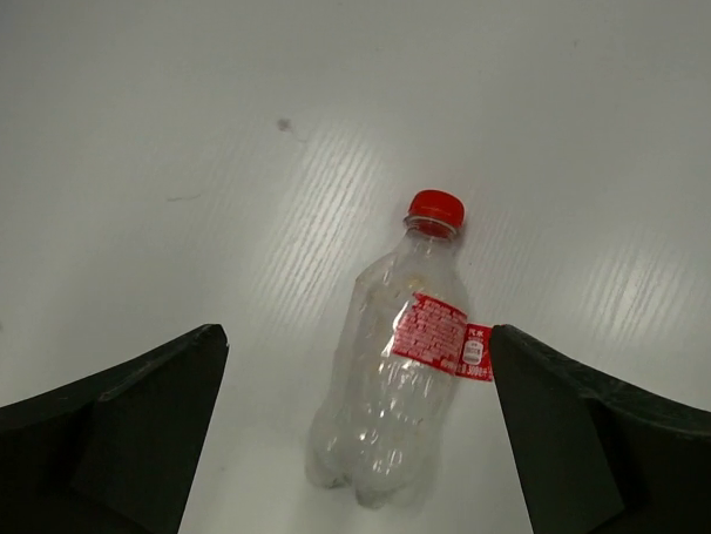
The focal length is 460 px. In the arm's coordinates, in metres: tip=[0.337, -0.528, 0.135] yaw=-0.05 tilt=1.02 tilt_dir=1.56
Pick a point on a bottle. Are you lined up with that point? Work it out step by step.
Bottle: at (378, 420)
Going straight down, the gripper lands at: (369, 336)
Offset right in the image ≈ 0.004 m
Offset up in the image ≈ -0.038 m
Image right, in the arm's axes = (cos(yaw), sin(yaw)) = (cos(-0.05), sin(-0.05)) = (0.999, -0.050)
Image up, in the arm's axes = (-sin(yaw), cos(yaw)) = (0.050, 0.999)
Move = offset right * image right + offset up * image up = 0.004 * (0.999, -0.050) + (-0.038) * (0.050, 0.999) = (0.002, -0.038) m
Target = tip + move = (0.337, -0.528) + (0.002, -0.038) = (0.339, -0.566) m
Distance to move = sqrt(0.002^2 + (-0.038)^2) = 0.038 m
Lined up (within 0.02 m)? 0.038 >= 0.02, so no
